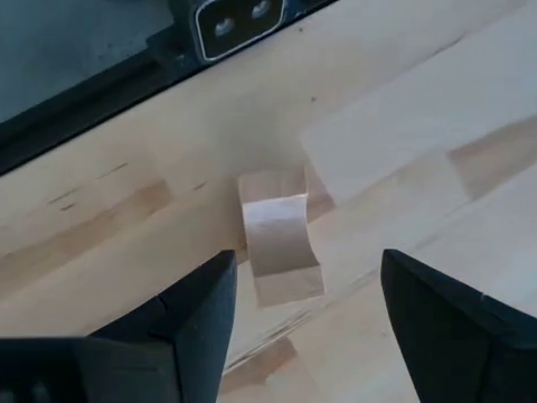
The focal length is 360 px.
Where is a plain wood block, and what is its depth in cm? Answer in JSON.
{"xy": [280, 233], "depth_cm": 16.9}
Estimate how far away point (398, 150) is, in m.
0.198
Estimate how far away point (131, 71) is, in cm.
17.9
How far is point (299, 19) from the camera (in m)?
0.192
